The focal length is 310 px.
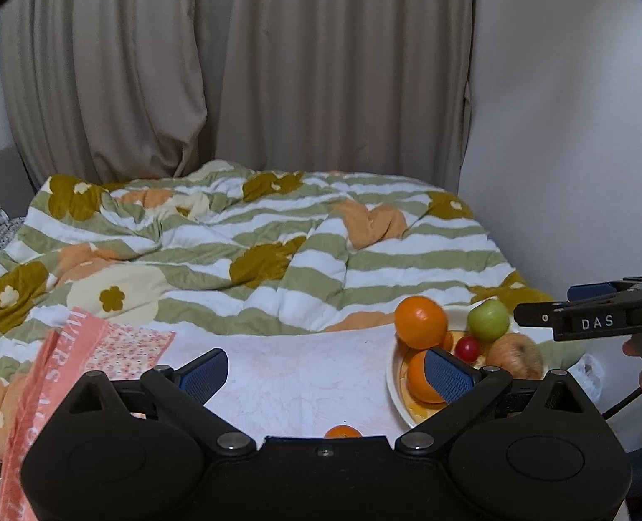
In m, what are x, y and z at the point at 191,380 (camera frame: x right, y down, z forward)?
(-0.049, 0.045, 0.104)

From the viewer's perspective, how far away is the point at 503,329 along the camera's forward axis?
0.305 metres

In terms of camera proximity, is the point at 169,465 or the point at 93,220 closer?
the point at 169,465

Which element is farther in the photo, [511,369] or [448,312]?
[448,312]

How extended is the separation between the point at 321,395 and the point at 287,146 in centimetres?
121.6

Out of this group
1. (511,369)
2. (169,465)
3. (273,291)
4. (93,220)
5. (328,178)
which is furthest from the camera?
(328,178)

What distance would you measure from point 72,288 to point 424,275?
0.900m

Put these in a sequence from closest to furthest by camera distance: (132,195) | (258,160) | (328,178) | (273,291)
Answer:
(273,291), (132,195), (328,178), (258,160)

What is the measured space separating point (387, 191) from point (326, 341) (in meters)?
0.857

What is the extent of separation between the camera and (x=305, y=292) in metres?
0.629

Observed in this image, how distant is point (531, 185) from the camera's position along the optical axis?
2.771 ft

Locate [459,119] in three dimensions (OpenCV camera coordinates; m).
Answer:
(0.588, -0.618, 1.153)

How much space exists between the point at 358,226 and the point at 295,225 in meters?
0.180

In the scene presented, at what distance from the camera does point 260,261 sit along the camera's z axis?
2.420 ft

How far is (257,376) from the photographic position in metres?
0.316

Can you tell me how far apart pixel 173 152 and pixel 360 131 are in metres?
0.809

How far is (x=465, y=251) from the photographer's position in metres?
0.819

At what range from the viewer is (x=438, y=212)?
100.9cm

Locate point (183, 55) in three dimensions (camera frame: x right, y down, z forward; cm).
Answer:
(-50.8, -77.2, 89.2)

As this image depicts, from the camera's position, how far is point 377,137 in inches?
51.71

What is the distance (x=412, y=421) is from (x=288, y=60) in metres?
1.279

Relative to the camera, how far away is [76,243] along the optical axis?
2.375 ft

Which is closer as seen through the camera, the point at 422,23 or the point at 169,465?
the point at 169,465
